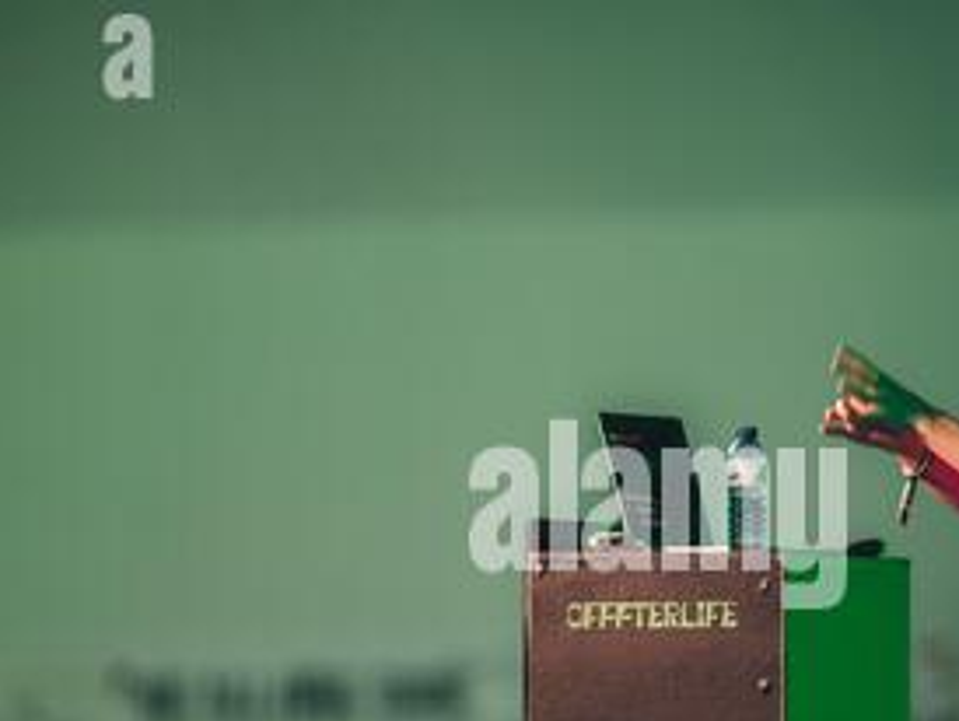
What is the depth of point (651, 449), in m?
8.859
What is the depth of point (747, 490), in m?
9.016
